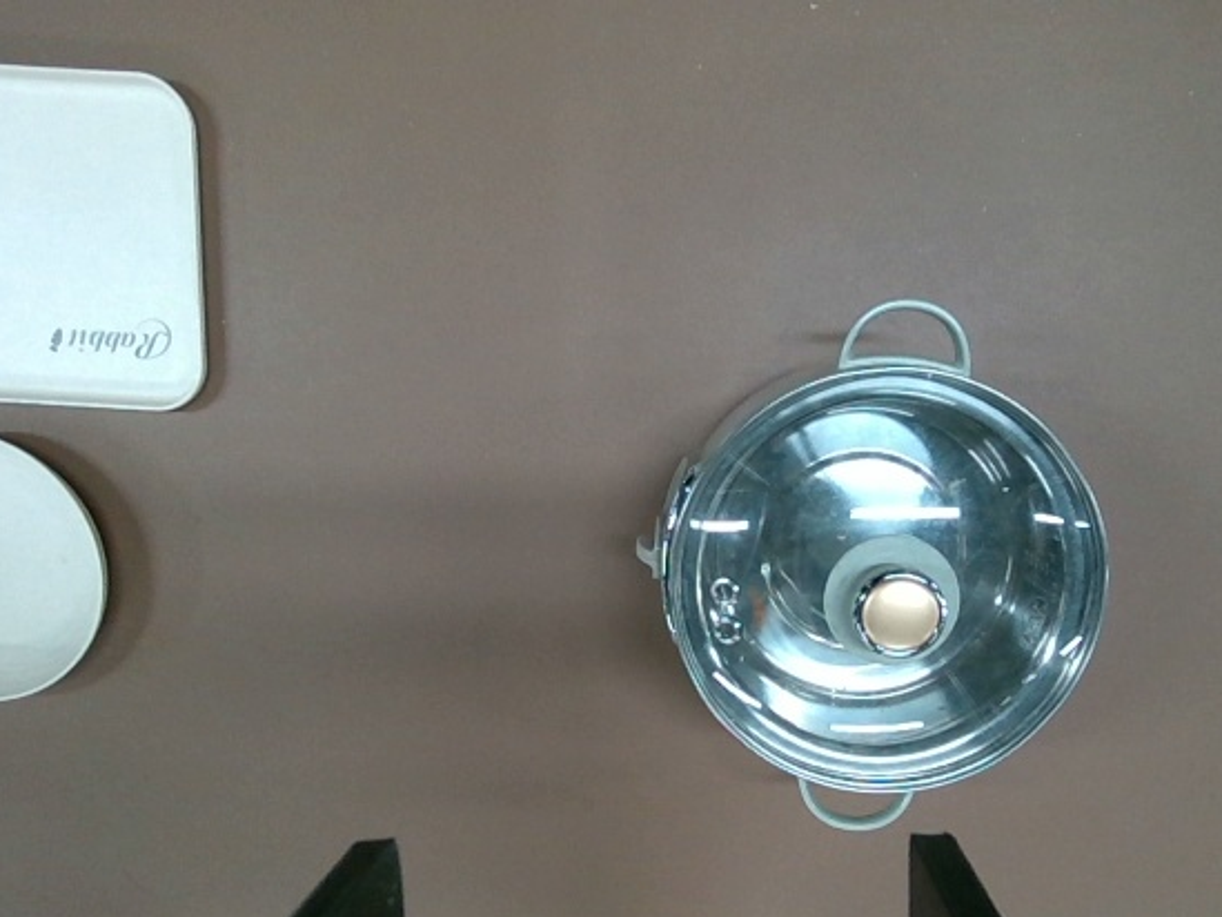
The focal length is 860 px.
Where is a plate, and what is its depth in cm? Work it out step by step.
Location: (52, 579)
Endpoints: (51, 472), (51, 684)
Apparent size = 684 − 472 = 212 px
Real size ≈ 15.5 cm
Depth = focal length × real size / apparent size = 860 × 15.5 / 212 = 62.9 cm
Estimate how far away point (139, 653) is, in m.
0.643
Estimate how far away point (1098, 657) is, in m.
0.610
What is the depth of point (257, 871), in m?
0.669
